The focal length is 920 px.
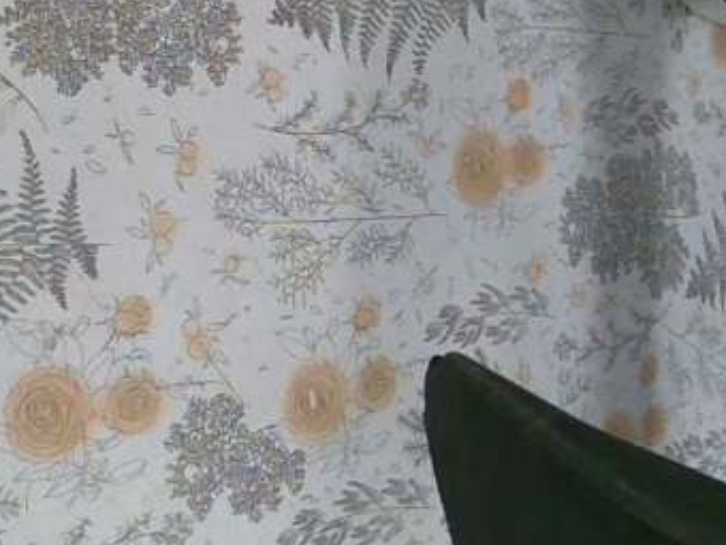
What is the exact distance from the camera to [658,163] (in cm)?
67.2

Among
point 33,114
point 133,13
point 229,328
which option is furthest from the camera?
point 229,328

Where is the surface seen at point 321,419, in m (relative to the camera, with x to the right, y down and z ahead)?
(-0.023, 0.076, 0.478)

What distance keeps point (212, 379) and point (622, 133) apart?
0.348 meters

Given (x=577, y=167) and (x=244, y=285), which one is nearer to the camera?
(x=244, y=285)

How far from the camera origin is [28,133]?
1.199 feet

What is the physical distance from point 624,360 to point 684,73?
0.675ft

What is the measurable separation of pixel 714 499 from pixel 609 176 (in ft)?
1.840

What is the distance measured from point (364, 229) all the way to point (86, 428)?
0.183m

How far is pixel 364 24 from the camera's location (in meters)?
0.489

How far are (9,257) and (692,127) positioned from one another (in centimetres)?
51.1

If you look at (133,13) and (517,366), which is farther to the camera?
(517,366)

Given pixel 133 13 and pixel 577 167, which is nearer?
pixel 133 13

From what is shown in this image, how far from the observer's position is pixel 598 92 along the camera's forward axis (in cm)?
62.4

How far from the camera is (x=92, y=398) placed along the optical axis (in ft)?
1.281

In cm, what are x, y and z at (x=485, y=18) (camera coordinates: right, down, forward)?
(6.8, -14.7, 55.2)

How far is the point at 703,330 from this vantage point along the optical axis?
71.5 cm

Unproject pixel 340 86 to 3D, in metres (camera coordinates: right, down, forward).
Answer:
(-0.013, -0.096, 0.480)

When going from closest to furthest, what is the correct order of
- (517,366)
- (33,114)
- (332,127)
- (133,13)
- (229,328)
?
1. (33,114)
2. (133,13)
3. (229,328)
4. (332,127)
5. (517,366)

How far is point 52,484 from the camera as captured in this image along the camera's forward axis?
14.90 inches

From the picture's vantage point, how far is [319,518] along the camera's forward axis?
18.91 inches

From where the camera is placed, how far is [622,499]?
0.307 ft

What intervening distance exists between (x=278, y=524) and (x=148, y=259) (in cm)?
15.3
